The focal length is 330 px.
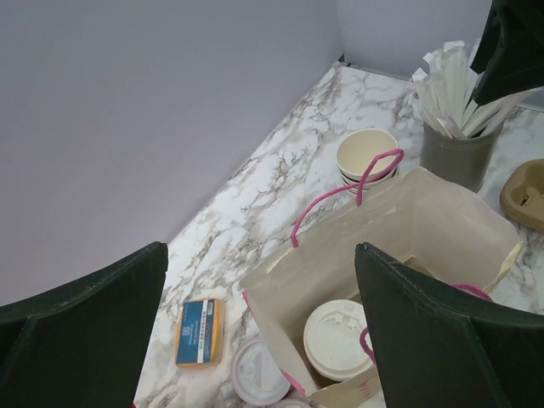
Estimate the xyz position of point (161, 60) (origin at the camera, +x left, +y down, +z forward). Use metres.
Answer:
(0.179, -0.235, 0.527)

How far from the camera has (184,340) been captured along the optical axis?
54.4cm

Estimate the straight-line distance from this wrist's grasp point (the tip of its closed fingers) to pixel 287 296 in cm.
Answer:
24.1

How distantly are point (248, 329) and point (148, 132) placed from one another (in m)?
0.374

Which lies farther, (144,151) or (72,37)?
(144,151)

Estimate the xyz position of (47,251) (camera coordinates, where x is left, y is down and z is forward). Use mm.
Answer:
(359, 68, 520)

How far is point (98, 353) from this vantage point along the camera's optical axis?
91mm

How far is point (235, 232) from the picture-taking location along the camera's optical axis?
0.672 m

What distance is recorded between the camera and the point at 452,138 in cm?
46.2

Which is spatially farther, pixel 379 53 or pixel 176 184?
pixel 379 53

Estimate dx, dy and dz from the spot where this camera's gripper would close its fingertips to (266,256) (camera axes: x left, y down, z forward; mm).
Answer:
(8, 71, 473)

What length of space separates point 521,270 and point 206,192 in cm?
58.0

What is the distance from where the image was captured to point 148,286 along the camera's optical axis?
0.416 ft

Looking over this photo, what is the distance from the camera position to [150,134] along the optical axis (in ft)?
1.864

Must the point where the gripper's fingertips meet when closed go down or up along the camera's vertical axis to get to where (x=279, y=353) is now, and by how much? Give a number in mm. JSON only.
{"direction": "down", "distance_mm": 105}

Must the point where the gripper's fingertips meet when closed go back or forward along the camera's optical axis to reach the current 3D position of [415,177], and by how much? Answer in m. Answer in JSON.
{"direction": "forward", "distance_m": 0.179}

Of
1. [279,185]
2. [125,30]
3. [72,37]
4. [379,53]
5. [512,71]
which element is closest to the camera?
[512,71]

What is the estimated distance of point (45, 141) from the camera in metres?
0.454

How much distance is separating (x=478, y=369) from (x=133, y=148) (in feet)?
1.905

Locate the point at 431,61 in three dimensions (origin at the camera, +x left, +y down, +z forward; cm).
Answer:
(-21.7, -20.2, 45.6)

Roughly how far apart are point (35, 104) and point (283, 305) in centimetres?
40.7

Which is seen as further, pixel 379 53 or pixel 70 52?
pixel 379 53

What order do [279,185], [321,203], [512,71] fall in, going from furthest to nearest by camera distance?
1. [279,185]
2. [321,203]
3. [512,71]

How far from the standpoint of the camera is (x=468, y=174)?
0.520 m

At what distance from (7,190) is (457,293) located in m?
0.546

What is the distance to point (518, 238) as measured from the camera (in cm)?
26.0

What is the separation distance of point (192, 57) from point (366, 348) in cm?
51.6
